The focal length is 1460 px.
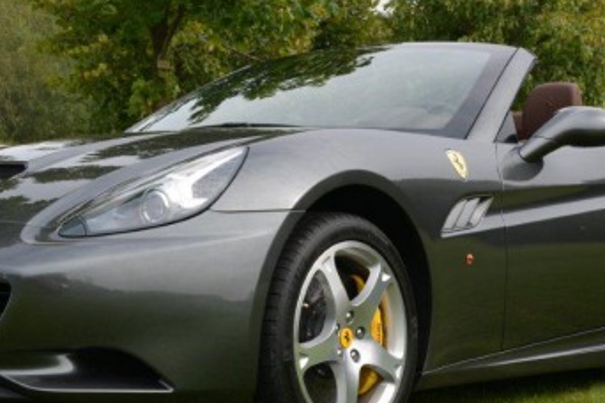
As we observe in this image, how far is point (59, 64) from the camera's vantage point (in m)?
64.2

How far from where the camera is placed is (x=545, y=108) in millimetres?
5759

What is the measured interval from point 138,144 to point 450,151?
107 centimetres

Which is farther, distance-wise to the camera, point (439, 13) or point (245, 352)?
point (439, 13)

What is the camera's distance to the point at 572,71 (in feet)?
100

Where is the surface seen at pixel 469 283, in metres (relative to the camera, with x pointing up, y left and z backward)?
(-0.28, -0.56, -4.96)

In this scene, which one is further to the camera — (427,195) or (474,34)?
(474,34)

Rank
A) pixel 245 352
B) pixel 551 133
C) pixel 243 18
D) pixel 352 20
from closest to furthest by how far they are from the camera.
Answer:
pixel 245 352 < pixel 551 133 < pixel 243 18 < pixel 352 20

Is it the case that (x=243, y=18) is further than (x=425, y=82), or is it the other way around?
(x=243, y=18)

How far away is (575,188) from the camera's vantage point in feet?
17.9

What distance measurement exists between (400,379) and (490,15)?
26.3 metres

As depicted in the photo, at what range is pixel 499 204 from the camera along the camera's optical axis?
201 inches

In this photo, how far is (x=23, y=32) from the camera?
62355 millimetres

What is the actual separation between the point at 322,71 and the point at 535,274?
3.97ft

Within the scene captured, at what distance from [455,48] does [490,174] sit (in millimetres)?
903

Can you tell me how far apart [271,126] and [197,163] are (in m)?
0.84

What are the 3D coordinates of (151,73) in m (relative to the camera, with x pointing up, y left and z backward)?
(1.22, 1.44, -13.79)

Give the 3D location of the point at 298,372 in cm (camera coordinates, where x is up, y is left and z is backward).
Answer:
(-50, 1, -430)

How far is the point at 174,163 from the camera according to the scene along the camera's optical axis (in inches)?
173

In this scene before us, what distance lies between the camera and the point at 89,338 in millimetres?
4008

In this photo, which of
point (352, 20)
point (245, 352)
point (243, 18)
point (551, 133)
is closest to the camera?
point (245, 352)

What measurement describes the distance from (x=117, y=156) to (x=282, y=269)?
27.5 inches

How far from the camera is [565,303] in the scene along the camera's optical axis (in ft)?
17.8
